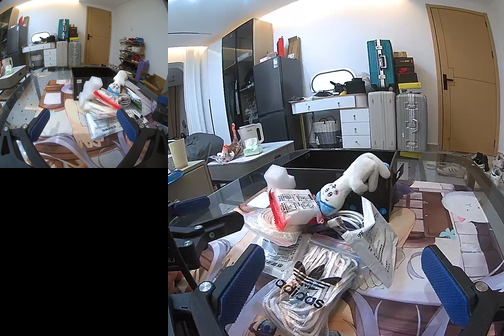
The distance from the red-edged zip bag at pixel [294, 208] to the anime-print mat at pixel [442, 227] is one hundred ninety-six millimetres.
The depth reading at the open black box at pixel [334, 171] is two hundred fifty-seven millimetres.
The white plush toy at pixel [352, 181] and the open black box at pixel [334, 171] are forty-eight millimetres apart.
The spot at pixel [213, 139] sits one thousand eight hundred fifteen millimetres from the camera.
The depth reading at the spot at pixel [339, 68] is two thousand four hundred two millimetres.
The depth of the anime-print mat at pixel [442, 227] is two hundred twenty-two millimetres.
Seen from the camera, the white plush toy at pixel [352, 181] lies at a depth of two hundred sixteen millimetres.
